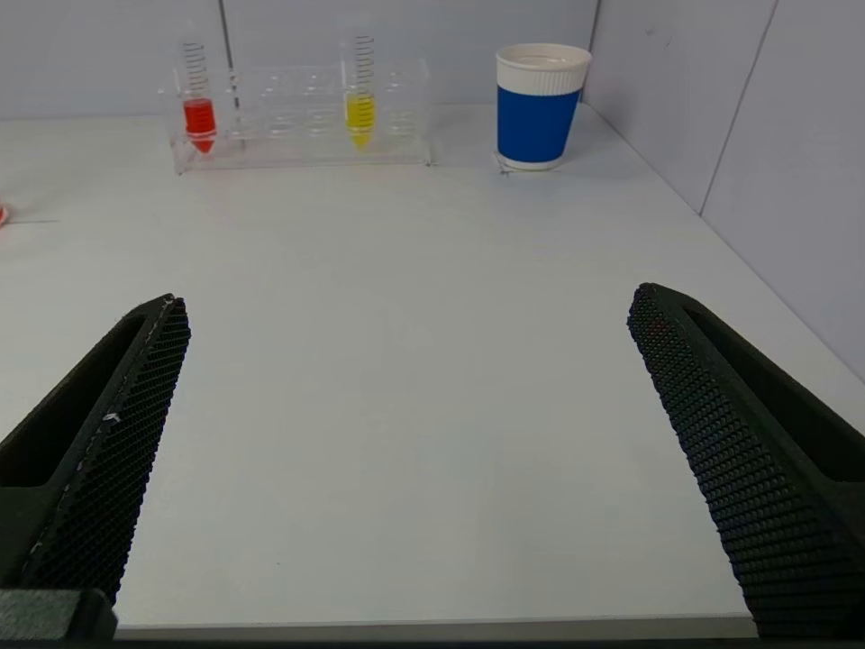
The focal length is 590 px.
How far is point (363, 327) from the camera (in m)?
0.353
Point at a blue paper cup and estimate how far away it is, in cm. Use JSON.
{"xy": [541, 68], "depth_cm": 46.0}
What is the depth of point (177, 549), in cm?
24.0
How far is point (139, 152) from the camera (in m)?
0.589
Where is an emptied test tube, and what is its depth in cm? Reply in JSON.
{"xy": [193, 86], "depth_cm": 50.9}
